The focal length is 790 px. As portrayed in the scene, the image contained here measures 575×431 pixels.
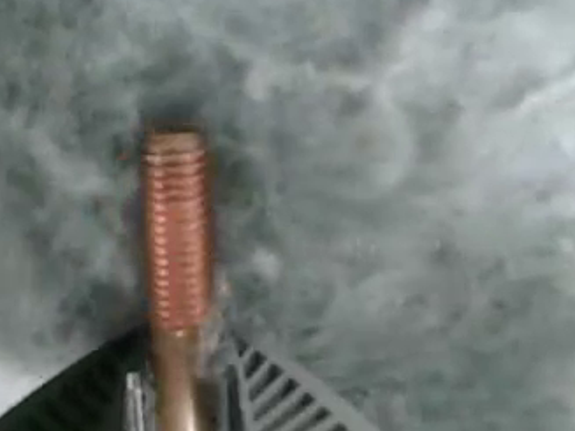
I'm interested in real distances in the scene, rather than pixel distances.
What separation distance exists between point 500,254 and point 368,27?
0.037 metres

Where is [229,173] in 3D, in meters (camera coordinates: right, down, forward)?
(-0.008, -0.006, 0.108)

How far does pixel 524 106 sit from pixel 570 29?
11 millimetres

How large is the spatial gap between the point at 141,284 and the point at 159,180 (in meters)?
0.017

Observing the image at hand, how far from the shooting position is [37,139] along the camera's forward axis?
103 millimetres

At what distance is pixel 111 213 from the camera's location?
108mm

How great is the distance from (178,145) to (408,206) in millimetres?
33

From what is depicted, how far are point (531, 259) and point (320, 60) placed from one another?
0.042 meters

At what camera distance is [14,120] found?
0.102 metres

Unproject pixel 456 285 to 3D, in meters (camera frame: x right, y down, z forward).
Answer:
(0.024, 0.010, 0.117)

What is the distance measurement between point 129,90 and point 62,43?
10mm

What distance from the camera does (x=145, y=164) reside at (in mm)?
104

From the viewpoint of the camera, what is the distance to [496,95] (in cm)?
10.8

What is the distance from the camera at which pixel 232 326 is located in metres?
0.114

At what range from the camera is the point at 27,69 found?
0.100m

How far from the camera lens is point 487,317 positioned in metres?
0.119

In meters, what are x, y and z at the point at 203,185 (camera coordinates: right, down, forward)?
(-0.011, -0.004, 0.106)

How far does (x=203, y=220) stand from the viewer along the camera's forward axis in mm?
108
